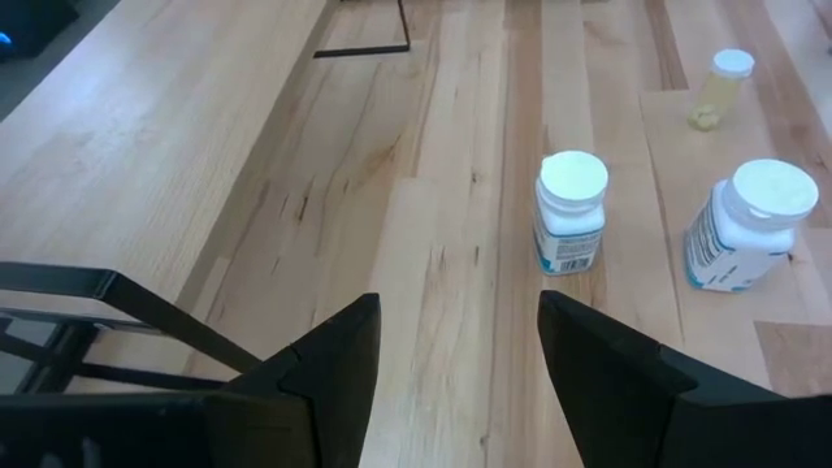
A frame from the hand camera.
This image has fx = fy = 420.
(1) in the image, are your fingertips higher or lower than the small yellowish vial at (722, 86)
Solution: lower
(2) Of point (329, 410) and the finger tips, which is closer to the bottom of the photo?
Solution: point (329, 410)
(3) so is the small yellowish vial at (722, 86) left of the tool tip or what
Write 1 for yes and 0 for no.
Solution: 0
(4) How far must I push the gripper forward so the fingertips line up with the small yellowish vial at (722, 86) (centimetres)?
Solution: 24.4
